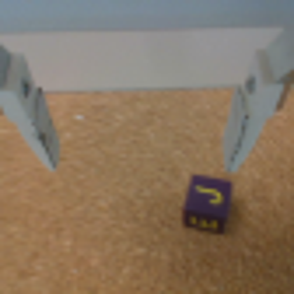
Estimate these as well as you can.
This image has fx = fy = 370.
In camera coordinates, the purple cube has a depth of thirty centimetres.
